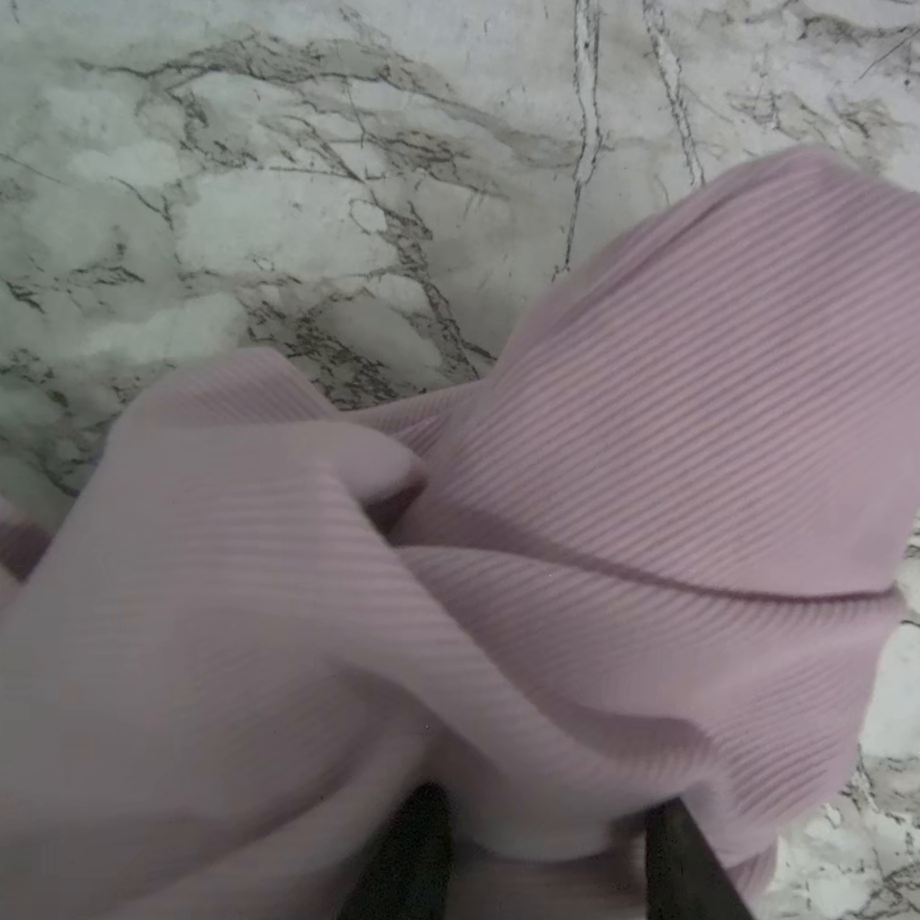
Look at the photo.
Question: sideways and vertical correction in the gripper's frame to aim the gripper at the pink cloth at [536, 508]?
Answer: right 0.001 m / up 0.046 m

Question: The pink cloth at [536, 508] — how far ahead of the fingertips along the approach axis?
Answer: 0.014 m

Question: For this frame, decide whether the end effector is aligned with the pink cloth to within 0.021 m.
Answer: no

